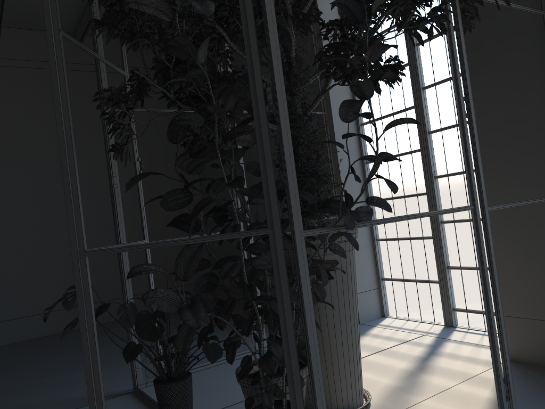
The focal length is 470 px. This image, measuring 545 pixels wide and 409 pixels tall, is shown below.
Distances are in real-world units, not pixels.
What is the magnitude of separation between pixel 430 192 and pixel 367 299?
1.35 metres

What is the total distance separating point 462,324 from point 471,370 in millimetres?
1134

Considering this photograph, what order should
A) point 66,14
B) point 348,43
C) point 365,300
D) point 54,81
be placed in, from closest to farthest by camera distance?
point 54,81, point 348,43, point 365,300, point 66,14

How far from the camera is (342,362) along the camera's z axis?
2.77m

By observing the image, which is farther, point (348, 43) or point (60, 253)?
point (60, 253)

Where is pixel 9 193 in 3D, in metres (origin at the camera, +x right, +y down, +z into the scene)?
(-3.58, -0.15, 6.42)

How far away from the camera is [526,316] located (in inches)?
126

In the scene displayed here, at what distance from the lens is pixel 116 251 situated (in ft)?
5.95

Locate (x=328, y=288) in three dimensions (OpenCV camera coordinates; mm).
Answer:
(323, 487, 2741)

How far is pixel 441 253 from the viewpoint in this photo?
14.4 feet

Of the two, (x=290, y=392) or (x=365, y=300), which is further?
(x=365, y=300)

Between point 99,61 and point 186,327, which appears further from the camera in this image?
point 99,61

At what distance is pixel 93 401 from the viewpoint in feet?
5.95

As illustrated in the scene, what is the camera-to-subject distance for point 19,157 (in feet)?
21.4

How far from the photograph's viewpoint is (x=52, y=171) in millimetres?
6733

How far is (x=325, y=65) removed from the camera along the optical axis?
7.58 feet

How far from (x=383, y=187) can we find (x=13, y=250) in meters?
4.94

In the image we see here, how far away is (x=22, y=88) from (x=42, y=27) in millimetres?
924

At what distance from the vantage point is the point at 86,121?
7047mm

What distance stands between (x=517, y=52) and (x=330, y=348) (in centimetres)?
225

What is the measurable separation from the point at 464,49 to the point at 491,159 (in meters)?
1.17

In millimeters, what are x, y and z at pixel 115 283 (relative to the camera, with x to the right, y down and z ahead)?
(-2342, 1181, 7051)

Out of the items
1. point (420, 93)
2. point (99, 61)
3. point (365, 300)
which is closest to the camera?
point (99, 61)
